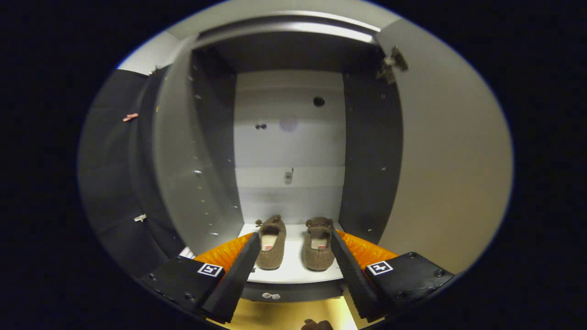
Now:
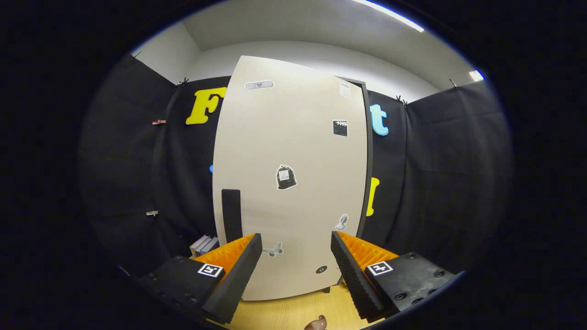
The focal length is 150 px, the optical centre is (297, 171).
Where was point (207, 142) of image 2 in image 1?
hidden
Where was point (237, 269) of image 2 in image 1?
on the gripper
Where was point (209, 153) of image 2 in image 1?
hidden
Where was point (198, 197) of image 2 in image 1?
hidden
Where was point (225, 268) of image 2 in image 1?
on the gripper
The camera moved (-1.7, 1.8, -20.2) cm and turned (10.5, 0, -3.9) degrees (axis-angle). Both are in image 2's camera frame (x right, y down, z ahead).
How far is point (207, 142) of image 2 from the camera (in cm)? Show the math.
Same point in image 1: hidden, so can't triangulate
Depth ≈ 70.5 cm
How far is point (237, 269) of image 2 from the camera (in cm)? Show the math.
Same point in image 1: it moves with the camera, so can't triangulate
Depth ≈ 7.6 cm
